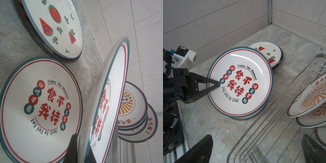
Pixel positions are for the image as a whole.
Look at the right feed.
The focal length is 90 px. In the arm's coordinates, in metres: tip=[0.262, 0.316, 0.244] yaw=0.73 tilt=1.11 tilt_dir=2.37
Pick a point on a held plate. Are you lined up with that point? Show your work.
Held plate: pixel (240, 82)
Where the gripper would land if it went straight down: (263, 153)
Error right in the image ~ -0.056 m
Error up in the image ~ 0.167 m
Image right, in the arm's axes = (cos(yaw), sin(yaw)) = (cos(0.73), sin(0.73)) = (0.745, 0.667)
Image up, in the arm's axes = (-sin(yaw), cos(yaw)) = (-0.667, 0.745)
Move = error right * image right + error up * image up = -0.056 * (0.745, 0.667) + 0.167 * (-0.667, 0.745) = (-0.153, 0.087) m
Goal = tip + move = (0.262, 0.316) + (-0.153, 0.087) = (0.109, 0.403) m
Length of the move = sqrt((-0.153)**2 + 0.087**2) = 0.176 m
Lined up (within 0.02 m)? 0.176 >= 0.02, so no
